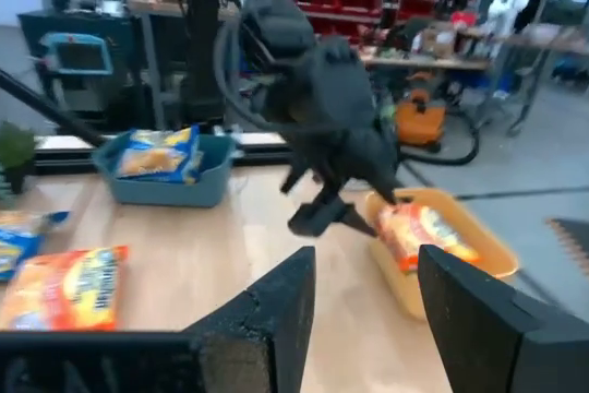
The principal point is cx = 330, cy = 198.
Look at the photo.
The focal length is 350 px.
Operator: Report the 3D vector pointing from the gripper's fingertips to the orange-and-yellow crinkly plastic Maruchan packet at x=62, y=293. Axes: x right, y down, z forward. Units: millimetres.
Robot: [-293, 80, 258]
